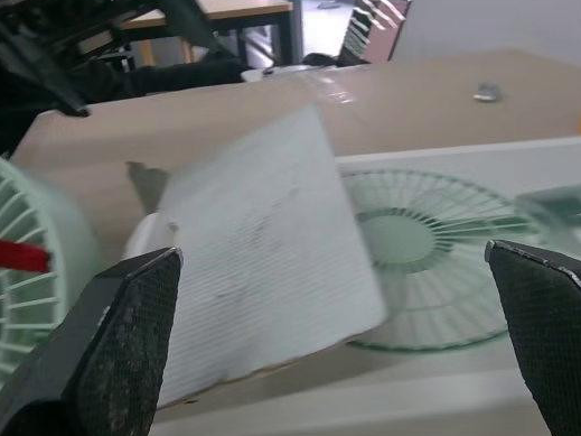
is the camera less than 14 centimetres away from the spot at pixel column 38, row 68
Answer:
no
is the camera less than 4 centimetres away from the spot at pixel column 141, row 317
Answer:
no
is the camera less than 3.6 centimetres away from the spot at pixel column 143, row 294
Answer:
no
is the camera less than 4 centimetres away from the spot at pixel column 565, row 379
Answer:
no
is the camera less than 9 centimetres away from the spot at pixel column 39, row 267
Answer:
no
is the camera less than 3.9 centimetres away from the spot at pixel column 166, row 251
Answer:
no
